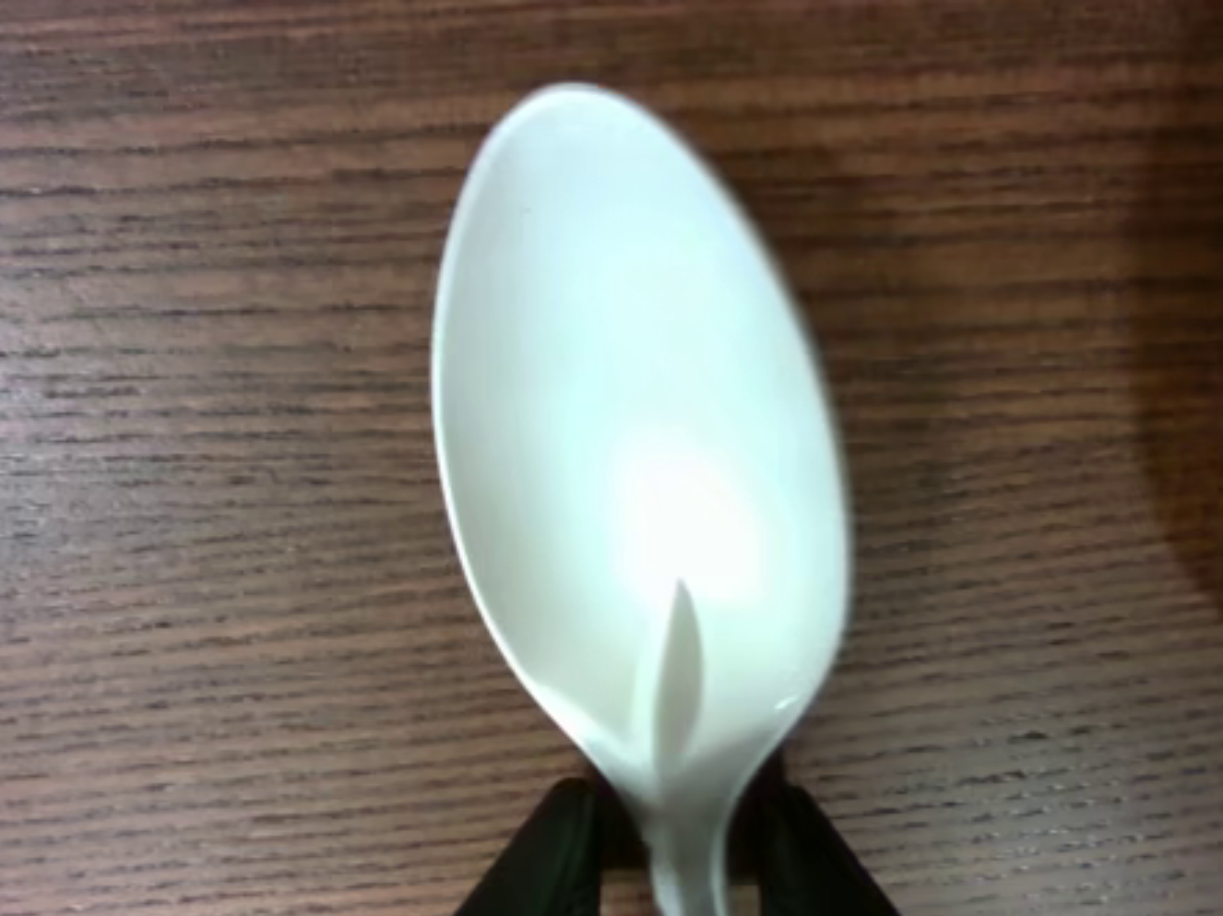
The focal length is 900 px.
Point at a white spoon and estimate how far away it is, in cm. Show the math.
Position in the image: (635, 427)
Endpoints: (556, 86), (724, 845)
Apparent size = sqrt((724 - 556)^2 + (845 - 86)^2) = 777 px
Real size: about 7.6 cm
Depth = focal length * real size / apparent size = 900 * 7.6 / 777 = 8.8 cm
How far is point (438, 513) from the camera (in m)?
0.091
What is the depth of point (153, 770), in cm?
9.5
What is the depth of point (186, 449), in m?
0.089
